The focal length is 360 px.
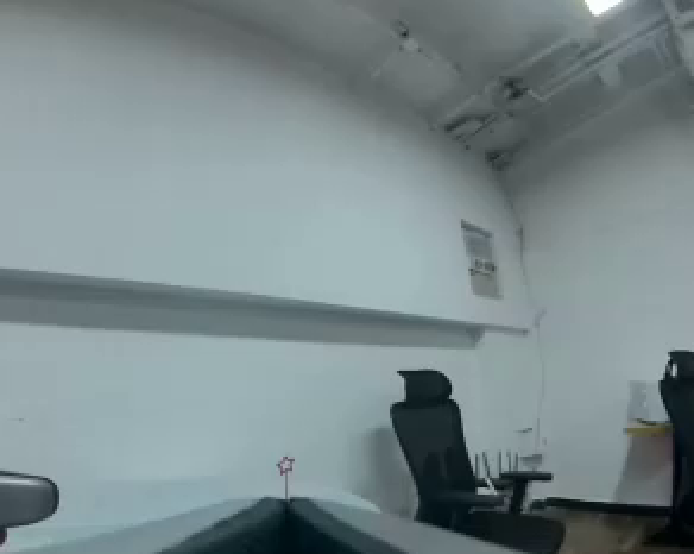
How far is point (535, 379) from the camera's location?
2763 millimetres

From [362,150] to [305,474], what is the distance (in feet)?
5.874

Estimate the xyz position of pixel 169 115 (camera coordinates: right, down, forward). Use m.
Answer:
(-0.745, -0.727, 1.396)

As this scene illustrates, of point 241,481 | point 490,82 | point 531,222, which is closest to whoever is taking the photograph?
point 241,481

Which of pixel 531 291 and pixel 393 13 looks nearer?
pixel 393 13

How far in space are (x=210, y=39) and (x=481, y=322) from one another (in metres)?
2.371

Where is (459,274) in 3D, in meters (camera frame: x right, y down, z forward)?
(0.753, -0.023, 2.398)

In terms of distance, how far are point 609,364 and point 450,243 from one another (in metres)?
1.485

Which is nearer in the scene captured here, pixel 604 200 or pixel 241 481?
pixel 241 481

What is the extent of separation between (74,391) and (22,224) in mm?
621

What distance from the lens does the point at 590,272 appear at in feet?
8.484

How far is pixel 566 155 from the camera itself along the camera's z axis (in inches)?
111.83

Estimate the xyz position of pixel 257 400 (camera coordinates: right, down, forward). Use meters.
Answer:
(-0.379, 0.534, 1.452)

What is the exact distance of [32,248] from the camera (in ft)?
3.031

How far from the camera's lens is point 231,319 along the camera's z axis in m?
1.481

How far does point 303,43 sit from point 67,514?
2540mm

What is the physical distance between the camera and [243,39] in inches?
71.50

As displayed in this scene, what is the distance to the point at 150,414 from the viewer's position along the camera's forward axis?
115.6cm

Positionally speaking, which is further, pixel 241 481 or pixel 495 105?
pixel 495 105

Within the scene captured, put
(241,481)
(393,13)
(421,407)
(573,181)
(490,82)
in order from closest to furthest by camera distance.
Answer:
(241,481), (421,407), (393,13), (490,82), (573,181)

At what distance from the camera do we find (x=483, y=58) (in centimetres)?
231.4

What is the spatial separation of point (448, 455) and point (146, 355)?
4.611 feet

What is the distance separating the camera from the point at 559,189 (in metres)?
2.872
